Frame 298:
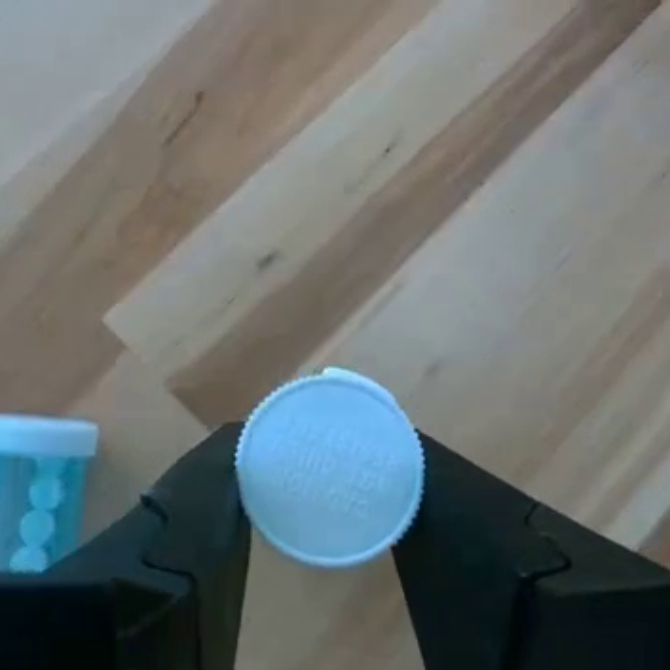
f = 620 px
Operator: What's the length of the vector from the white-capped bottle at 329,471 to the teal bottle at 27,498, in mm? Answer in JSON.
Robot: {"estimate_mm": 83}
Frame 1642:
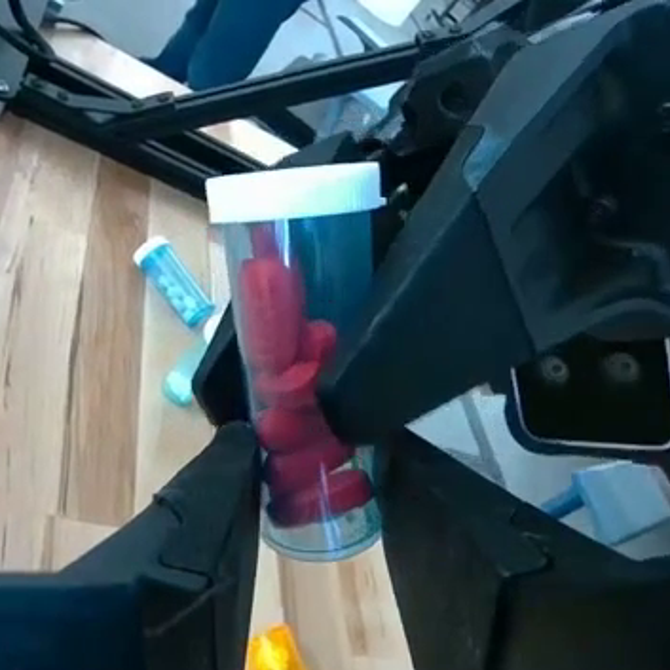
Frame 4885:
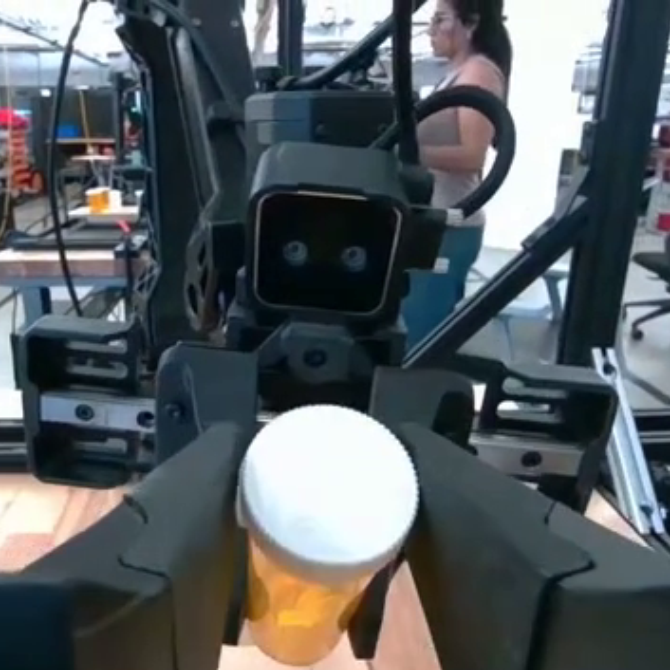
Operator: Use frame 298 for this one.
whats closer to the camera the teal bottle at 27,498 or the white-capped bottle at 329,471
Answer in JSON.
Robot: {"estimate": "white-capped bottle"}
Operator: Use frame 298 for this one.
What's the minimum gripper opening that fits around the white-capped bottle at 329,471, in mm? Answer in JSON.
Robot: {"estimate_mm": 25}
